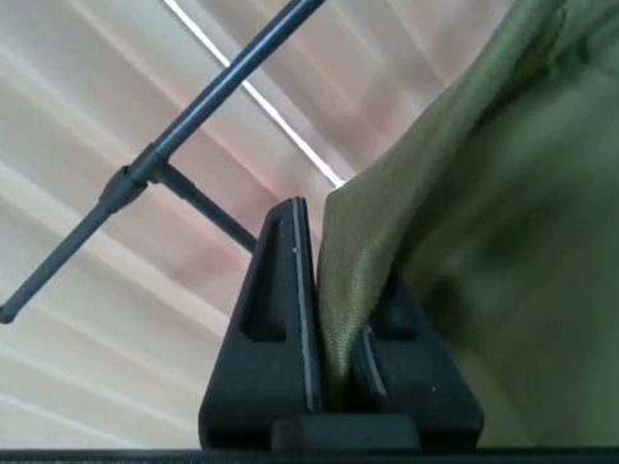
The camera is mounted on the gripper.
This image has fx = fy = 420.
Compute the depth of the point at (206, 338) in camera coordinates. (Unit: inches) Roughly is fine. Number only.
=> 37
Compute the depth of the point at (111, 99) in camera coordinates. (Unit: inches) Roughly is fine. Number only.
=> 25
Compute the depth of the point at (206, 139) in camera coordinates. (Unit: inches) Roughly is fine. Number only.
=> 27
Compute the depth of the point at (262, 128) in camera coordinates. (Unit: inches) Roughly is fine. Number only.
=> 27
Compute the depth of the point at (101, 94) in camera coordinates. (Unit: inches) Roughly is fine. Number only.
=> 24
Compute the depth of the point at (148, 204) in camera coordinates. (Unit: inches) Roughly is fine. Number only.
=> 29
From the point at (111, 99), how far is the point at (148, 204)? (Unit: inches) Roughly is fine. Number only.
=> 7
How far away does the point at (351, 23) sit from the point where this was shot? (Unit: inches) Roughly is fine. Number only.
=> 25
